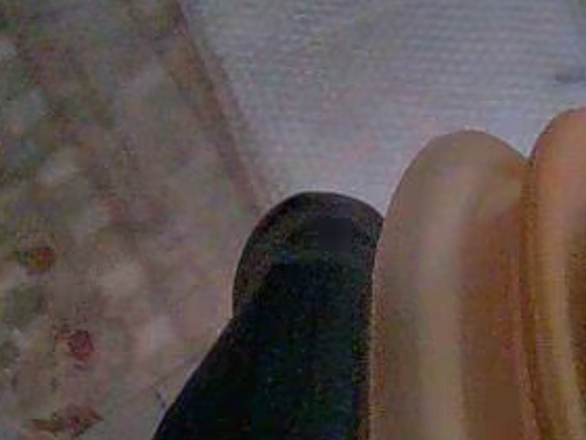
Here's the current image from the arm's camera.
**Question:** Say the depth of the white textured sheet at (379, 38). Reply in plain English.
**Answer:** The white textured sheet at (379, 38) lies at roughly 0.655 metres from the camera.

**Question:** How much larger is the depth of pixel (143, 248) than that of pixel (551, 265)? Reply in plain English.
**Answer:** Measured from the camera, pixel (143, 248) sits behind pixel (551, 265) by 0.615 metres.

**Question:** Quick one: depth of pixel (517, 78)? Reply in plain English.
**Answer:** The distance between the camera and pixel (517, 78) comes out to 0.638 metres.

**Question:** From where the camera is, is pixel (178, 424) the more distant one compared to pixel (453, 40)?
**Answer:** no

